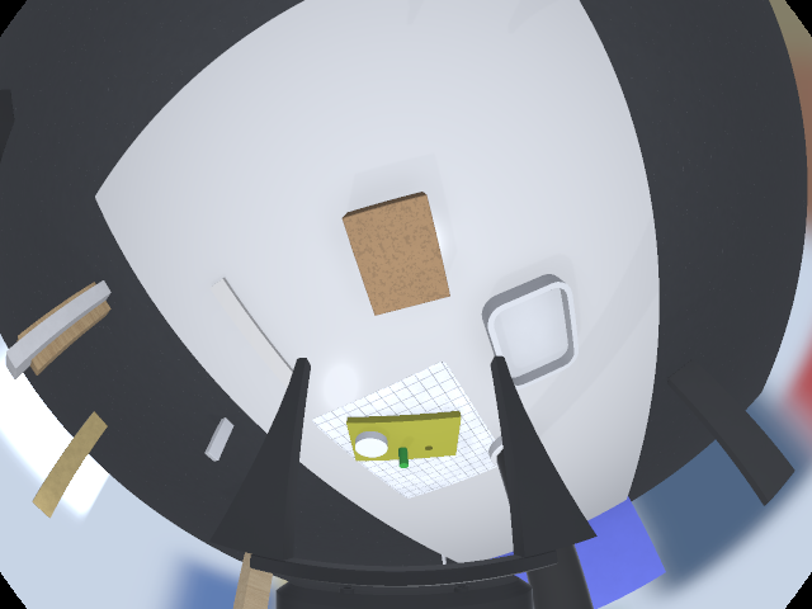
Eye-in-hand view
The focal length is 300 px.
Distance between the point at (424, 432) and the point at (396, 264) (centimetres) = 26
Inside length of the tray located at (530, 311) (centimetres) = 12
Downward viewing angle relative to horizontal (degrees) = 64
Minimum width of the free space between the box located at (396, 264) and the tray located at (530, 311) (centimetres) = 6
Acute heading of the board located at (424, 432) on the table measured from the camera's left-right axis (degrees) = 2
